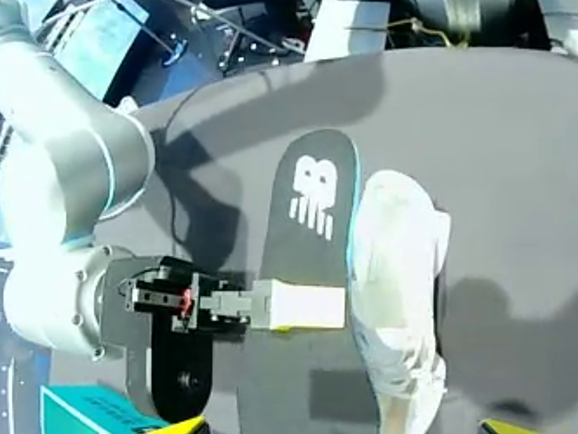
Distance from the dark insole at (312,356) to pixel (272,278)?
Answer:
about 5.6 centimetres
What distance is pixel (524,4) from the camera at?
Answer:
about 67.3 centimetres
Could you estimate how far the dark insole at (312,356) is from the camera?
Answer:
about 19.2 centimetres
